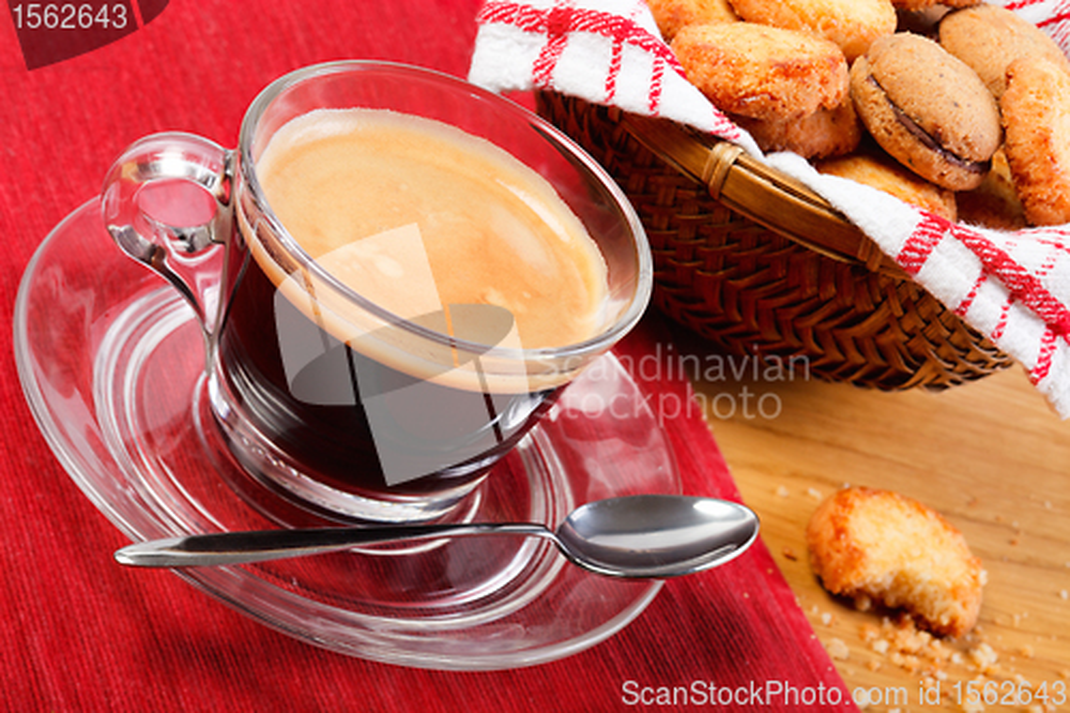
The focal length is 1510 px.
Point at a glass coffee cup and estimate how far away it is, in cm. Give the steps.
Location: (347, 341)
Opposite edges: (103, 213), (595, 358)
Size in the image = √((595 - 103)² + (358 - 213)²) = 513 px
Real size ≈ 10.4 cm
Depth = focal length · real size / size in the image = 1510 · 10.4 / 513 = 30.6 cm
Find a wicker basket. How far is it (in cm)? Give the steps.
Location: (773, 260)
Opposite edges: (538, 105), (970, 380)
Size in the image = √((970 - 538)² + (380 - 105)²) = 512 px
Real size ≈ 12.8 cm
Depth = focal length · real size / size in the image = 1510 · 12.8 / 512 = 37.8 cm
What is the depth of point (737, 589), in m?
0.350
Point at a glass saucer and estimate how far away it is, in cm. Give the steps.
Location: (343, 598)
Opposite edges: (16, 354), (638, 611)
Size in the image = √((638 - 16)² + (611 - 354)²) = 673 px
Real size ≈ 13.9 cm
Depth = focal length · real size / size in the image = 1510 · 13.9 / 673 = 31.2 cm
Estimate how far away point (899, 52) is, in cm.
37.7
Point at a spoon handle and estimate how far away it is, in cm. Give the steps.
Location: (296, 544)
Opposite edges: (116, 557), (544, 527)
Size in the image = √((544 - 116)² + (557 - 527)²) = 429 px
Real size ≈ 8.0 cm
Depth = focal length · real size / size in the image = 1510 · 8.0 / 429 = 28.2 cm
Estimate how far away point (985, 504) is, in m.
0.408
